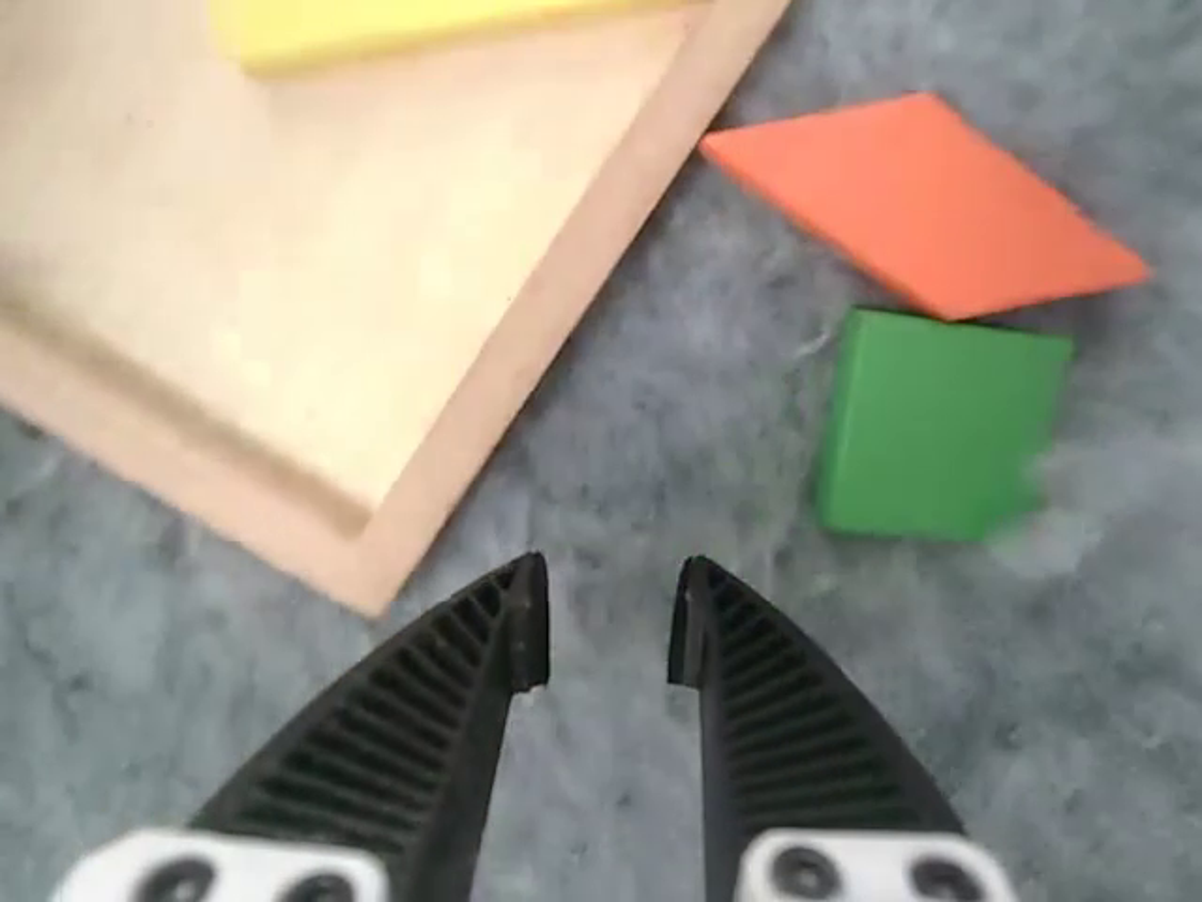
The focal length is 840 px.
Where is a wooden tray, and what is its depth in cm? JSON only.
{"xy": [547, 339], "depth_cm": 13.6}
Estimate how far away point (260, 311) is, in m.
0.133
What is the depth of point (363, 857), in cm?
7.3
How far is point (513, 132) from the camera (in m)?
0.133
